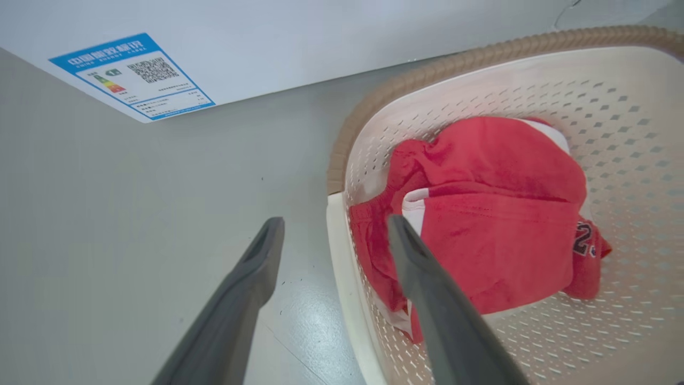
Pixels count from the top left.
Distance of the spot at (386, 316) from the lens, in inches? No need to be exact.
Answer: It's 9 inches away.
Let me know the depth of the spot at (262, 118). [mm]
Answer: Roughly 290 millimetres from the viewpoint.
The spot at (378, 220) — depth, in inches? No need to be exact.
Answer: Maybe 10 inches.
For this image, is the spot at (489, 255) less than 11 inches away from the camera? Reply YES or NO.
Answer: YES
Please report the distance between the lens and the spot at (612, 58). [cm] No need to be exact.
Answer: 17 centimetres or so.
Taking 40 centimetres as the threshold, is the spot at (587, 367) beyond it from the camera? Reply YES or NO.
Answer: NO
